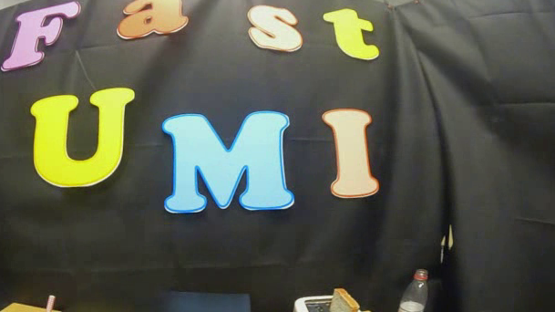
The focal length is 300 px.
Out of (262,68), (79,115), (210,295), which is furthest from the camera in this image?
(262,68)

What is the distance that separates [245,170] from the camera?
2.710ft

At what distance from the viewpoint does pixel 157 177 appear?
75.5 cm

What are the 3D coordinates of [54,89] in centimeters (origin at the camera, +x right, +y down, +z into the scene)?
(-64.4, -27.4, 70.4)

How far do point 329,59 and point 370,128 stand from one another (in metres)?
0.291

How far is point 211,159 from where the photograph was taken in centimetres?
80.4

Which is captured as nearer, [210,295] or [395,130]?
[210,295]

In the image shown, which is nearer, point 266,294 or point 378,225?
point 266,294

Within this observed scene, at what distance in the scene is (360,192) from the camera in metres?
0.907

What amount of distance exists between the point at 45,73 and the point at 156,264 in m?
0.774

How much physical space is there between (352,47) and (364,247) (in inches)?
30.60

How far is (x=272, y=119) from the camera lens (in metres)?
0.870

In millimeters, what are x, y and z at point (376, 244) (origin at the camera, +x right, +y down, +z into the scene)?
(337, 312, 906)

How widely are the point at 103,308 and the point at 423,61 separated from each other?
1.251m

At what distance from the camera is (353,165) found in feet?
2.997

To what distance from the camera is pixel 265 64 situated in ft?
2.955

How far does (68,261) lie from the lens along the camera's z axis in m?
0.624

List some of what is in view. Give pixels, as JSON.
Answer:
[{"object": "clear bottle", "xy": [409, 309]}]
